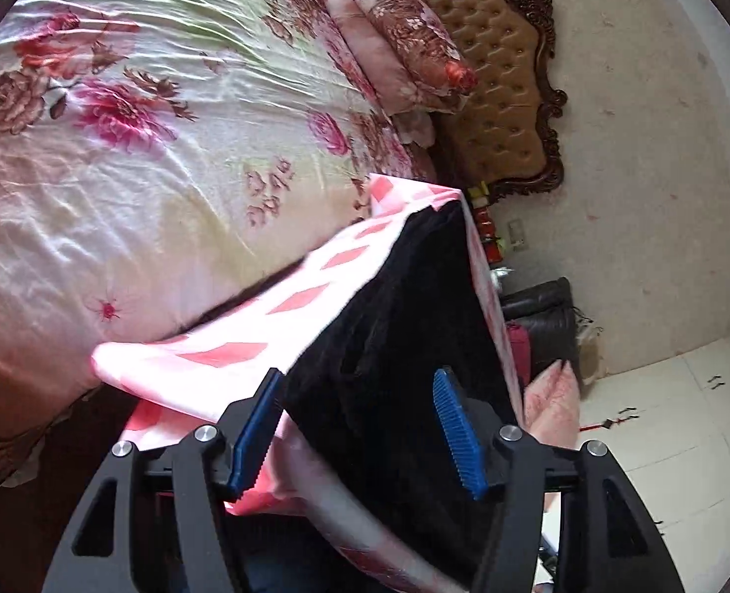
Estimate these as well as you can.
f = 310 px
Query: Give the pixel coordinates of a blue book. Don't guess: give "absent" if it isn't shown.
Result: absent
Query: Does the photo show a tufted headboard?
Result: Yes
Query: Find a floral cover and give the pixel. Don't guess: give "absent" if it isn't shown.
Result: 139,144
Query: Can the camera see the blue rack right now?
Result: No
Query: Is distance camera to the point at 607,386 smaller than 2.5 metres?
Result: Yes
